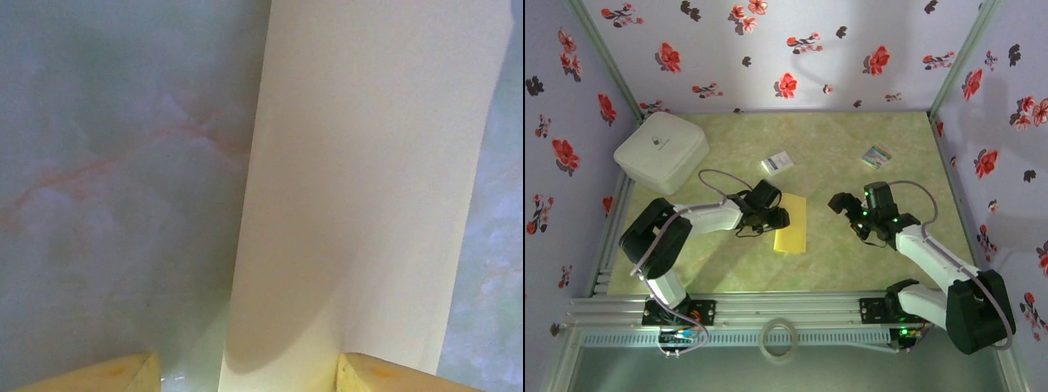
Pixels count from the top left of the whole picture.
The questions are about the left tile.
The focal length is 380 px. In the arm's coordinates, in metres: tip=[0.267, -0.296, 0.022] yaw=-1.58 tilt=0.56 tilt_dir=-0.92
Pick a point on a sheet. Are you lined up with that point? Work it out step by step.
Sheet: at (367, 173)
Spot straight below the gripper: (236, 337)
Offset right in the image: about 0.040 m
Offset up in the image: about 0.043 m
Image right, in the arm's axes = (cos(yaw), sin(yaw)) = (cos(-1.58), sin(-1.58)) = (-0.009, -1.000)
Image up, in the arm's axes = (-sin(yaw), cos(yaw)) = (1.000, -0.009)
Move = offset right * image right + offset up * image up = 0.040 * (-0.009, -1.000) + 0.043 * (1.000, -0.009) = (0.043, -0.040) m
Goal = tip + move = (0.267, -0.296) + (0.043, -0.040) = (0.310, -0.336) m
Length of the move = sqrt(0.043^2 + (-0.040)^2) = 0.059 m
Lined up (within 0.02 m)? 0.059 >= 0.02, so no
